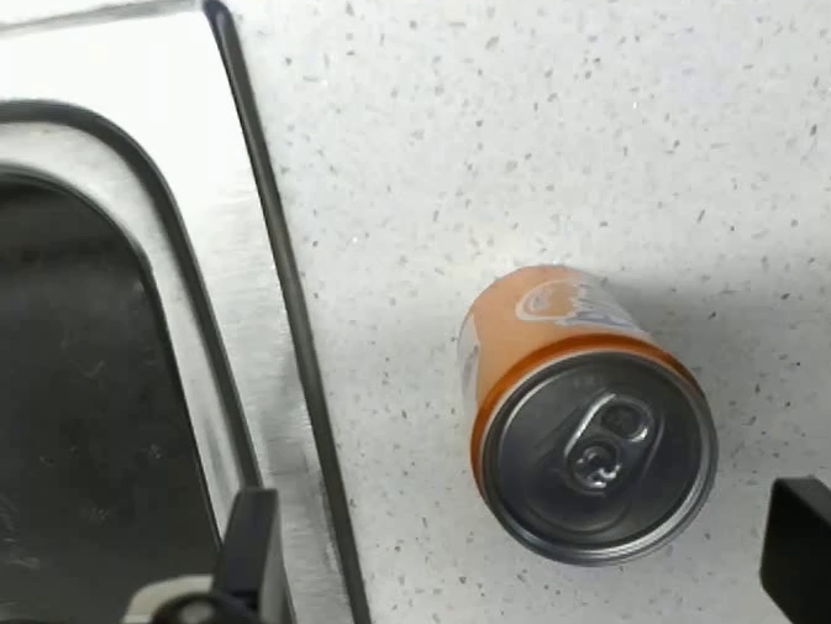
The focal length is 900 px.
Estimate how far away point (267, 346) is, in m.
0.311
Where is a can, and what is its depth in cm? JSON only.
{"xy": [595, 449], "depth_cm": 20.9}
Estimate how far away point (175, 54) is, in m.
0.281
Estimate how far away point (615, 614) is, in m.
0.337
